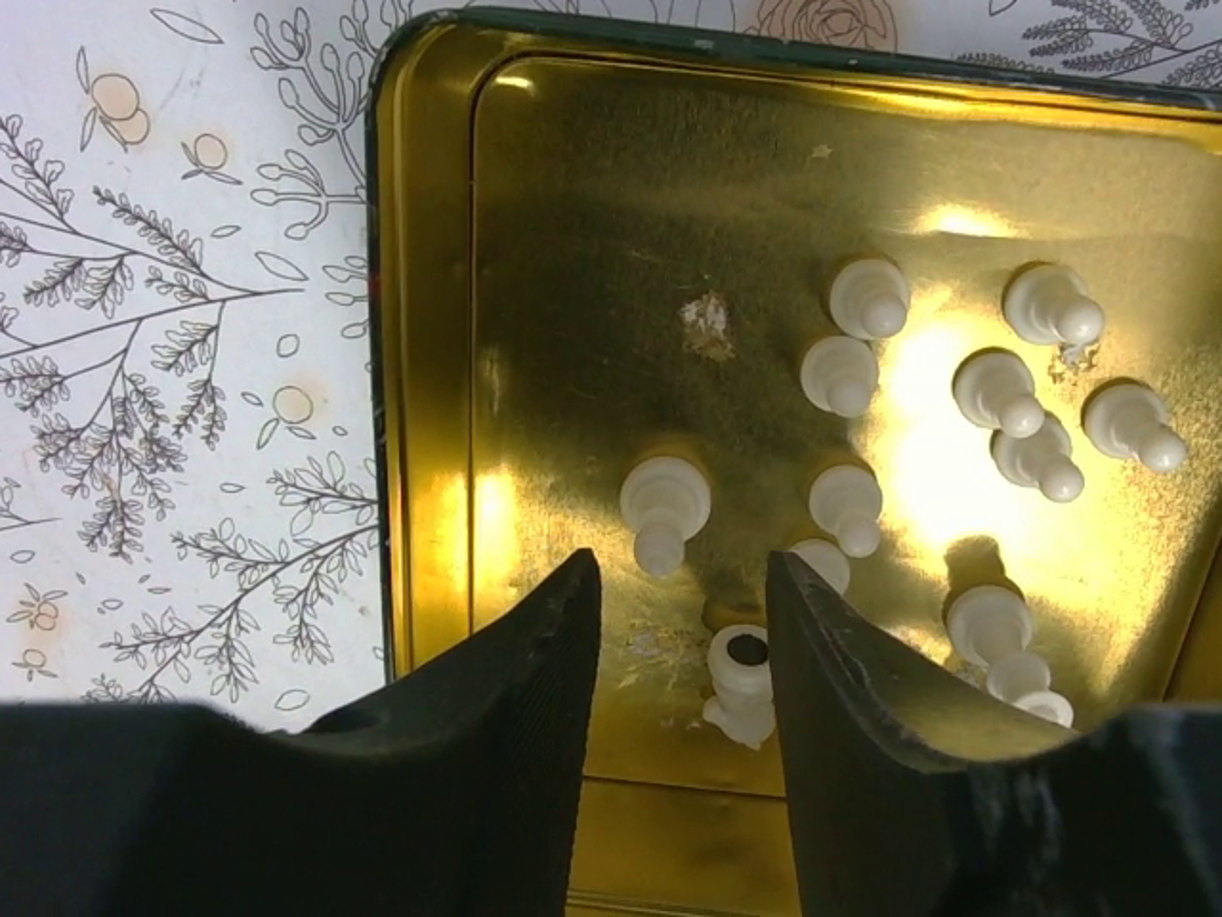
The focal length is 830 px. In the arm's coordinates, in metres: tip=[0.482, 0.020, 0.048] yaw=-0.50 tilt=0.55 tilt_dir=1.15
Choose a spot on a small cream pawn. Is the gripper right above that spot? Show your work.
Small cream pawn: pixel (667, 488)
Where the gripper would land: (694, 502)
Offset right in the picture ~ -0.006 m
Offset up in the picture ~ 0.003 m
Picture right, in the arm's axes = (cos(yaw), sin(yaw)) = (cos(-0.50), sin(-0.50)) = (0.878, -0.479)
Picture up, in the arm's axes = (-sin(yaw), cos(yaw)) = (0.479, 0.878)
Move = offset right * picture right + offset up * picture up = -0.006 * (0.878, -0.479) + 0.003 * (0.479, 0.878) = (-0.004, 0.006) m
New position = tip + move = (0.482, 0.020) + (-0.004, 0.006) = (0.478, 0.026) m
Distance to move = sqrt((-0.004)**2 + 0.006**2) = 0.007 m
Lined up (within 0.02 m)? 0.007 < 0.02, so yes
